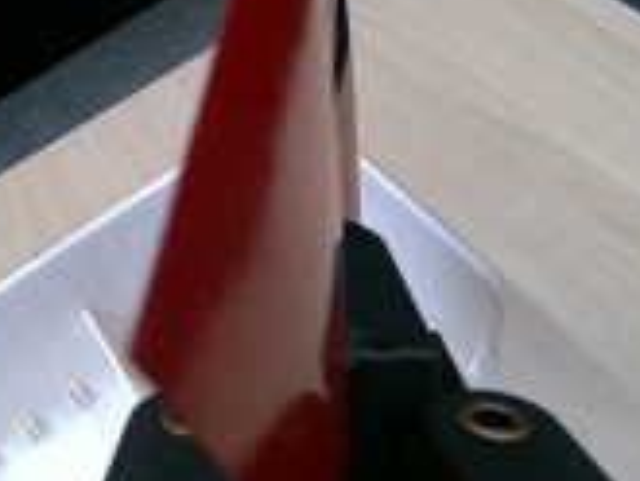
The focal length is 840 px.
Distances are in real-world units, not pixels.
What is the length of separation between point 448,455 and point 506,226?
0.358 meters

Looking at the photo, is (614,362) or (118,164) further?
(118,164)

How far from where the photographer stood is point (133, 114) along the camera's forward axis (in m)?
0.487

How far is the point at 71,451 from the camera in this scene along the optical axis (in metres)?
0.369

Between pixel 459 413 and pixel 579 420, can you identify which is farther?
pixel 579 420

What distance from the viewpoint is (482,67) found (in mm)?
477

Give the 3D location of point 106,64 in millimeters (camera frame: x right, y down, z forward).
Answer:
(-364, -301, 1394)

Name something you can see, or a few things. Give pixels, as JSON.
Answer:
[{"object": "red pouch", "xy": [269, 195]}]

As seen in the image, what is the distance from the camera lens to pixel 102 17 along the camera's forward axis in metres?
1.316

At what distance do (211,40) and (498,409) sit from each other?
1.385 metres

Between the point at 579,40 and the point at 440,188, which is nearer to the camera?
the point at 440,188

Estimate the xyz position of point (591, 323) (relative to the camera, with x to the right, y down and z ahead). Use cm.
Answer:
(11.6, 3.6, 38.7)

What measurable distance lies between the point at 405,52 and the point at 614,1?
118mm

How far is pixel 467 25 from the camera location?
0.496 metres

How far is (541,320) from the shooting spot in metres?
0.389

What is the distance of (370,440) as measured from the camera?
0.080 meters

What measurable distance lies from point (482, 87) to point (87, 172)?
0.733 ft

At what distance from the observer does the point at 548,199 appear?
1.393ft
